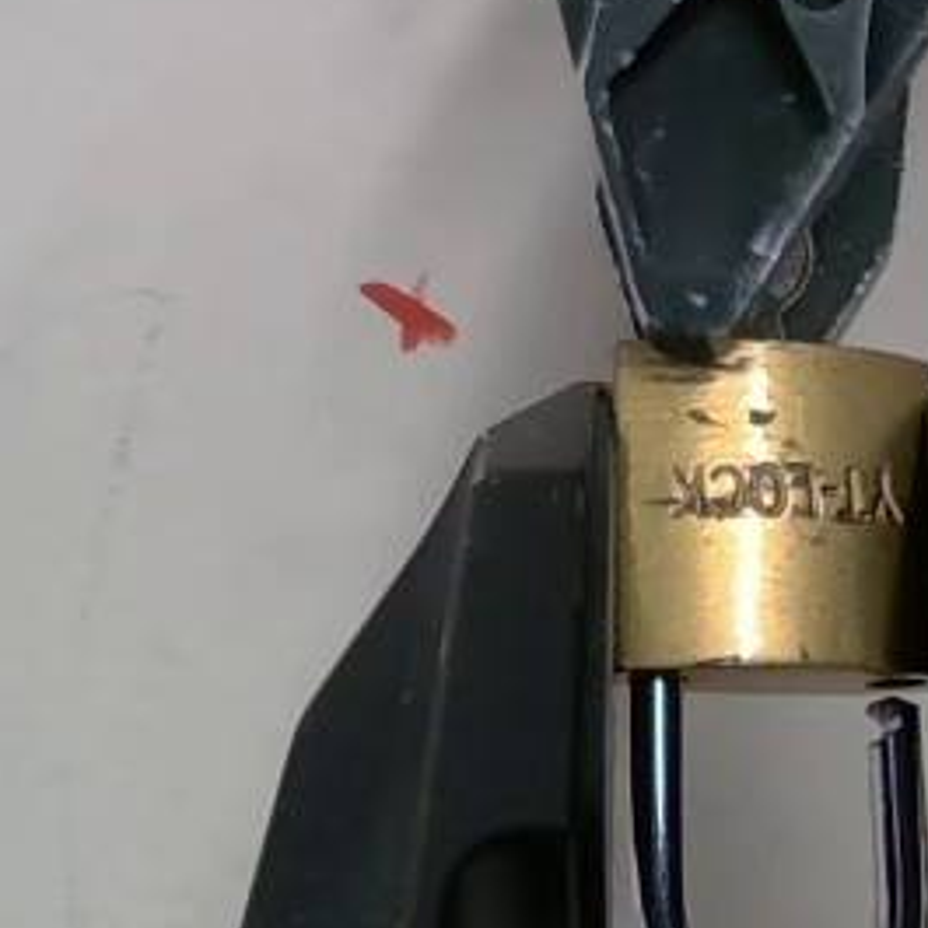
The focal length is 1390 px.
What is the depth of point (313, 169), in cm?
20.5
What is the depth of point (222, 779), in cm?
16.2
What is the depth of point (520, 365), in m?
0.188
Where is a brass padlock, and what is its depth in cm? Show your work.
Location: (768, 460)
Edges: (775, 344), (779, 687)
Size in the image = √((779 − 775)² + (687 − 344)²) = 343 px
Actual size ≈ 2.3 cm
Distance = focal length × actual size ÷ size in the image = 1390 × 2.3 ÷ 343 = 9.3 cm
